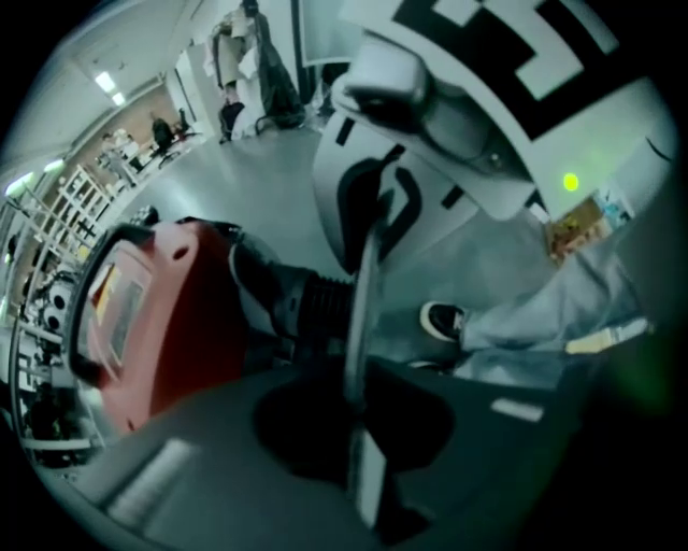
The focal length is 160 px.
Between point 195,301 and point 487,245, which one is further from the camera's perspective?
point 487,245

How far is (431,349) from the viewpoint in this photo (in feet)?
1.275

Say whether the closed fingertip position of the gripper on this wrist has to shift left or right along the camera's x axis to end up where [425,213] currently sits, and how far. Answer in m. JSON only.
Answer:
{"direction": "right", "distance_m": 0.045}

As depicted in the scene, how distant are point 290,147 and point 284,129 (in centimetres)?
47.7

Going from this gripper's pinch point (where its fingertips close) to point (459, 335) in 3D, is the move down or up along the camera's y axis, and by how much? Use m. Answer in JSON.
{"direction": "down", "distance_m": 0.099}

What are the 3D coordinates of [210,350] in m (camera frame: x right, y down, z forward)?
(-0.086, 0.047, 0.080)

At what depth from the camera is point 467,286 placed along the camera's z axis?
1.502 feet

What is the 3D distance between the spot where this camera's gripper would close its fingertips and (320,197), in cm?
11.6

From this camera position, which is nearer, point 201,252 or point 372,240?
point 201,252

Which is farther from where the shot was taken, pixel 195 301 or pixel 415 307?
pixel 415 307

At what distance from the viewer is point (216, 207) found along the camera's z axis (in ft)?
2.272

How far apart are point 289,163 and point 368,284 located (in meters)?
1.057

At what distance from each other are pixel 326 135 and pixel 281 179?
0.850 metres

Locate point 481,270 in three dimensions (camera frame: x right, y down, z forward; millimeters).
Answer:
(486, -19, 484)

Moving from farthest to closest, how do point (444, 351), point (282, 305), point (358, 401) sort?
point (444, 351) → point (282, 305) → point (358, 401)

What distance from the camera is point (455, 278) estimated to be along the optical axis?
46.6 cm

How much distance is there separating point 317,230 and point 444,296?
0.490 meters

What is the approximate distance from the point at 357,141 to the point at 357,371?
0.131 metres

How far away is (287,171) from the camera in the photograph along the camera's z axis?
782 millimetres

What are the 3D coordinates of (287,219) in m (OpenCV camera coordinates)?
(-0.238, -0.235, 0.627)

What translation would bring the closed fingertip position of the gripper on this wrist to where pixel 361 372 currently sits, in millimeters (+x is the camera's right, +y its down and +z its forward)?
(0, -8, -40)

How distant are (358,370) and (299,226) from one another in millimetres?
618

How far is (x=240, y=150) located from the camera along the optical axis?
0.989 meters

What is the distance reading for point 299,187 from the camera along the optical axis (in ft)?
2.338

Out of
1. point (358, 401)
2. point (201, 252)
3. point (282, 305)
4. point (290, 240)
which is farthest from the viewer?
point (290, 240)

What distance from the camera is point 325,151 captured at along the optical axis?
9.7cm

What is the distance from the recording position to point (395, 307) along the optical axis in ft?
1.426
